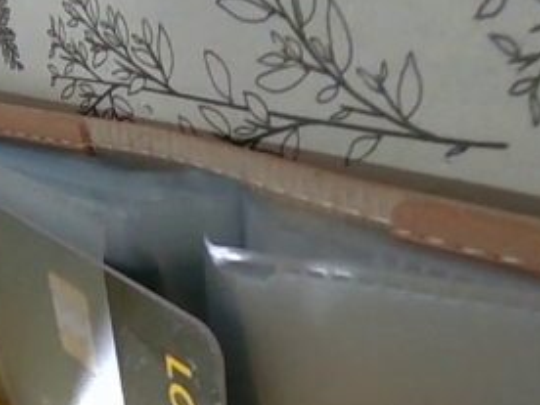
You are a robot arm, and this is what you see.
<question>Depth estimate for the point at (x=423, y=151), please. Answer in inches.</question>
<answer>approx. 2.6 inches</answer>
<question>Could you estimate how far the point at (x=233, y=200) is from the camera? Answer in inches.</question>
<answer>approx. 3.2 inches</answer>
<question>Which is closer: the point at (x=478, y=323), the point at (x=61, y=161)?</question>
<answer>the point at (x=478, y=323)</answer>
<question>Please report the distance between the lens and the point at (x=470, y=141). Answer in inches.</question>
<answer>approx. 2.5 inches</answer>
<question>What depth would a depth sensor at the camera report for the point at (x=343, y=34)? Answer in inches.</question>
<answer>approx. 2.7 inches</answer>
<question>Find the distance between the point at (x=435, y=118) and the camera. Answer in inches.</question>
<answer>approx. 2.5 inches</answer>
